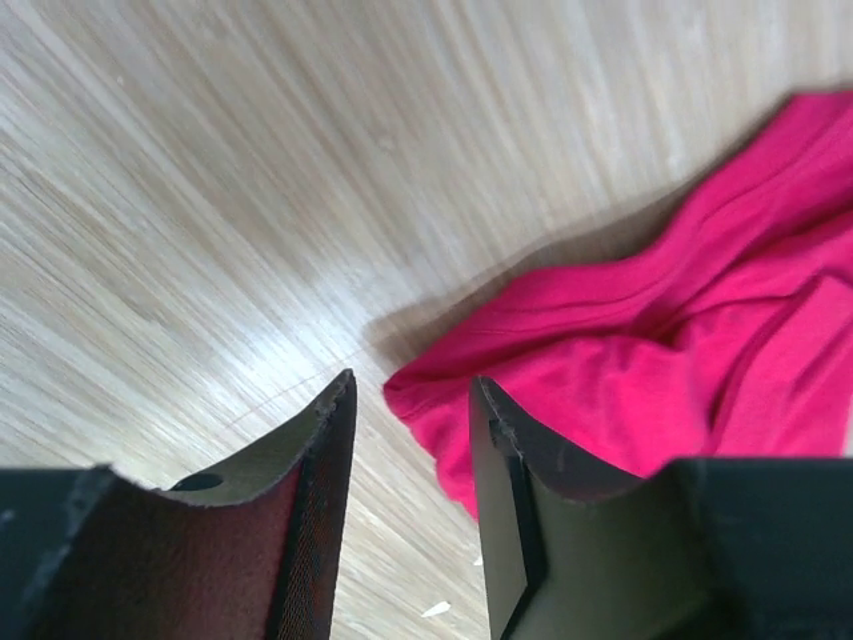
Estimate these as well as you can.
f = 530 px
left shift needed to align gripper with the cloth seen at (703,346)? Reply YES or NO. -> NO
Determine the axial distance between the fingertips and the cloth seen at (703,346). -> It's 0.052 metres.
